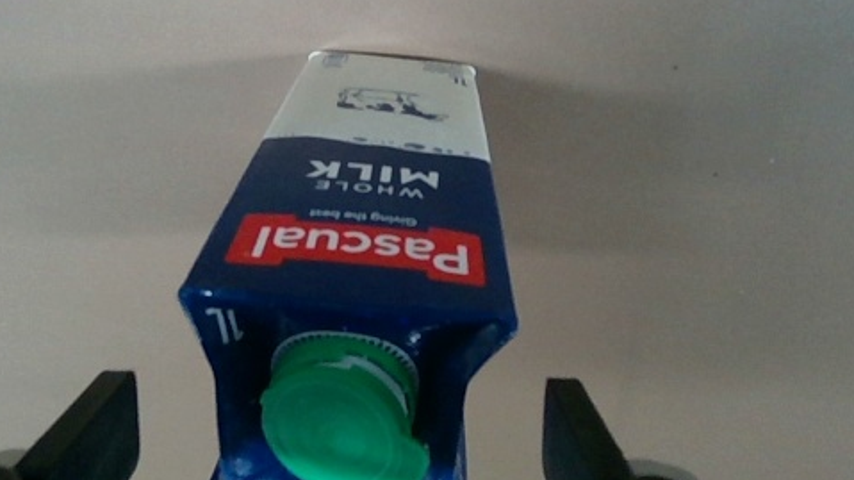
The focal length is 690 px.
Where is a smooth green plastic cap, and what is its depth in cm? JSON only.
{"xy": [337, 404], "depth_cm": 13.2}
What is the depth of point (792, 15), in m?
0.30
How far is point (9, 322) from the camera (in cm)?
38.1
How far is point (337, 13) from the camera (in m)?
0.30
